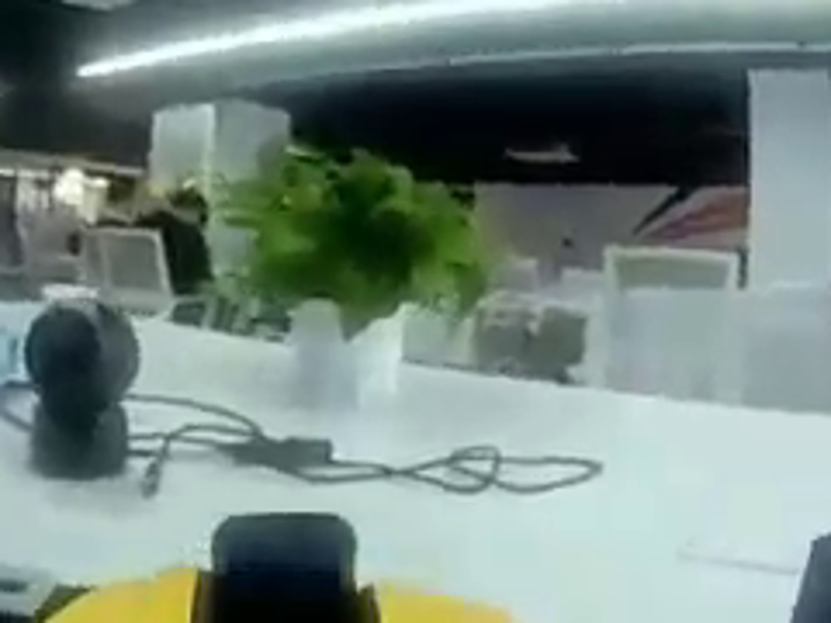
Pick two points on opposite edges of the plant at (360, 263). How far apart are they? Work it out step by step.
Actual size ≈ 19.7 cm
Opposite edges: (341, 161), (371, 321)
Size in the image = √((371 − 341)² + (321 − 161)²) = 163 px
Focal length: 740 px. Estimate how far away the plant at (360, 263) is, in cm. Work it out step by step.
Depth = focal length × actual size ÷ size in the image = 740 × 19.7 ÷ 163 = 89.4 cm
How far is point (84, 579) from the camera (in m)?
0.367
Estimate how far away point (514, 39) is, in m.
4.608
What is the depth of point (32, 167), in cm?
499.1
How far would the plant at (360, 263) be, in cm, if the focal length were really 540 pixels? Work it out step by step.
Depth = focal length × actual size ÷ size in the image = 540 × 19.7 ÷ 163 = 65.3 cm
